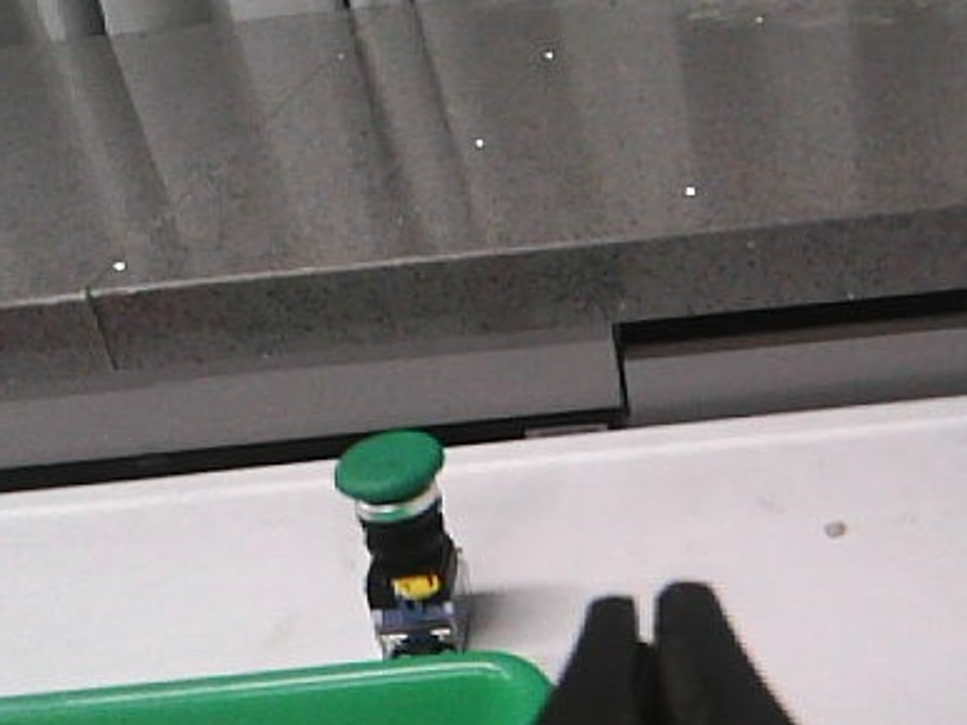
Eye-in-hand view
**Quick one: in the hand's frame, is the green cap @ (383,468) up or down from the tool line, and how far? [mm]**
down 116 mm

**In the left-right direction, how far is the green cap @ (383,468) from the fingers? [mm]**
left 92 mm

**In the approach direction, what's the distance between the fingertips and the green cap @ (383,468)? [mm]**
281 mm

